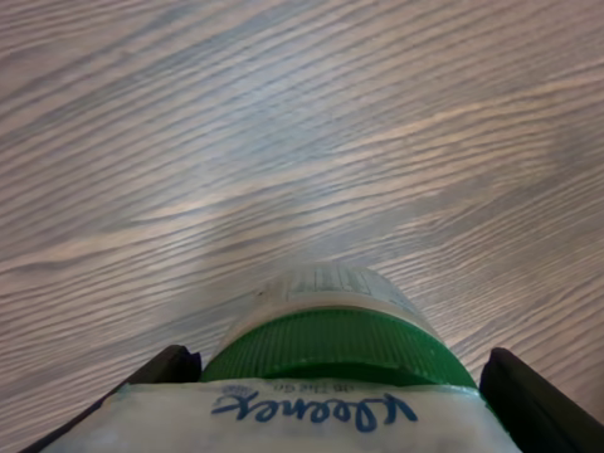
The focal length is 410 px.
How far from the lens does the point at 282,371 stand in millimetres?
67

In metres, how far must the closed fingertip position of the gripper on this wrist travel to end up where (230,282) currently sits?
0.199

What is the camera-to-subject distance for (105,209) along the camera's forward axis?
10.86 inches

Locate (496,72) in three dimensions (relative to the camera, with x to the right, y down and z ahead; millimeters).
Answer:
(146, -116, 295)

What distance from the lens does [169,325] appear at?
0.933ft

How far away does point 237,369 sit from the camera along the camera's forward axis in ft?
0.235

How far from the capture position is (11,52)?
0.870 ft

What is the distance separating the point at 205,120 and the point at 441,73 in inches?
6.72

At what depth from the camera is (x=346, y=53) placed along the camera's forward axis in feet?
0.931

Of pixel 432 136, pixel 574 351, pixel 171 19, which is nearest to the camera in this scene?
pixel 171 19

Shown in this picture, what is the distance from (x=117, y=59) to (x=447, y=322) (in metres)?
0.294

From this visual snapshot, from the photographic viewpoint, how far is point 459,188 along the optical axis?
0.298m

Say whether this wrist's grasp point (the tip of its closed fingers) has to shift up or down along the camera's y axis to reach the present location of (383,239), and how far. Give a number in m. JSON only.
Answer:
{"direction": "up", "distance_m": 0.024}

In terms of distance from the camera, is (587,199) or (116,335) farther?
(587,199)

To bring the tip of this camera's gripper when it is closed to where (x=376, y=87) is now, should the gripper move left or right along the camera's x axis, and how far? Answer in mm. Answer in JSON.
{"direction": "right", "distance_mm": 47}

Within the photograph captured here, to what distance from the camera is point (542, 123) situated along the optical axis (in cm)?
30.1

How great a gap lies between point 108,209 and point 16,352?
0.109 meters

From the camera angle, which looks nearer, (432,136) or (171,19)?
(171,19)

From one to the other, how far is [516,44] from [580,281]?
19.4 cm

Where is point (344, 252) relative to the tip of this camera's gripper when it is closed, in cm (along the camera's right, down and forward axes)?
(2.4, -1.5, 19.8)

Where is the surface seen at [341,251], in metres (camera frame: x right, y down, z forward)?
(0.029, 0.018, 0.292)

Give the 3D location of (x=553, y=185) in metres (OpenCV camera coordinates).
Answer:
(0.198, -0.032, 0.305)

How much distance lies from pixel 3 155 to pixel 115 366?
0.499 feet

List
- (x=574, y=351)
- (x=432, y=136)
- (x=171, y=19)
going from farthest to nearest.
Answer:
(x=574, y=351)
(x=432, y=136)
(x=171, y=19)

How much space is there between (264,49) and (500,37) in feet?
0.574

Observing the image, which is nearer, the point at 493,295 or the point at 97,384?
the point at 97,384

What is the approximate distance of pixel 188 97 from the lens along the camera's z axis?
0.276 meters
